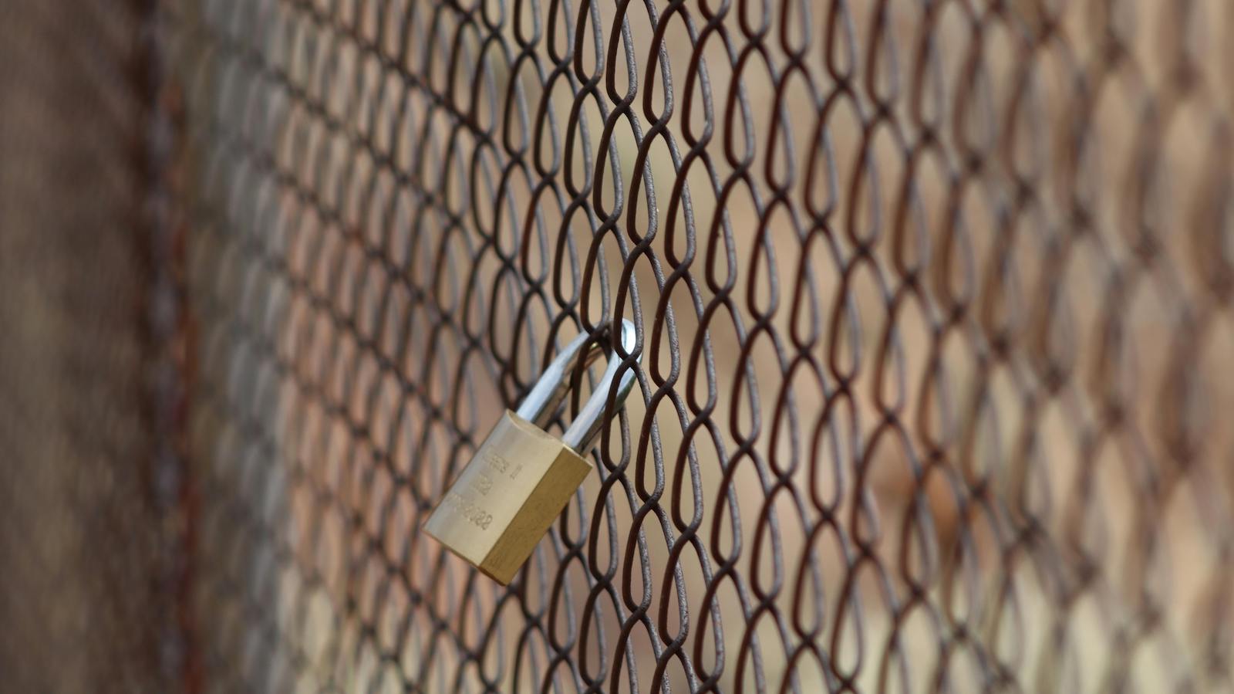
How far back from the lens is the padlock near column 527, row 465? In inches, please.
The camera is 17.1 in from the padlock near column 527, row 465.

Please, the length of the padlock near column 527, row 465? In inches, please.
It comes to about 2.4 in.

